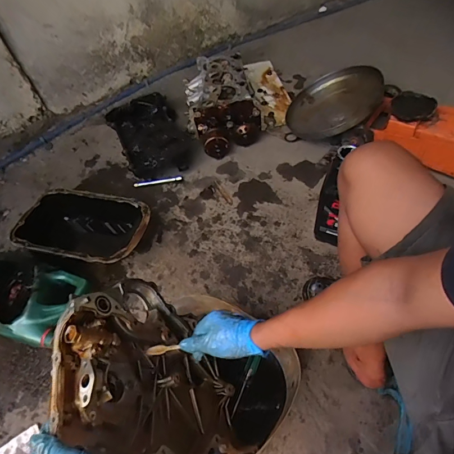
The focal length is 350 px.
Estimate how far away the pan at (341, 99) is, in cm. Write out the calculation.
Opposite edges: (287, 127), (384, 77)
Physical size ≈ 36.4 cm
Size in pixels = sqrt((384 - 287)^2 + (127 - 77)^2) = 109 px
Distance from the camera = focal length * physical size / size in pixels = 350 * 36.4 / 109 = 116.9 cm
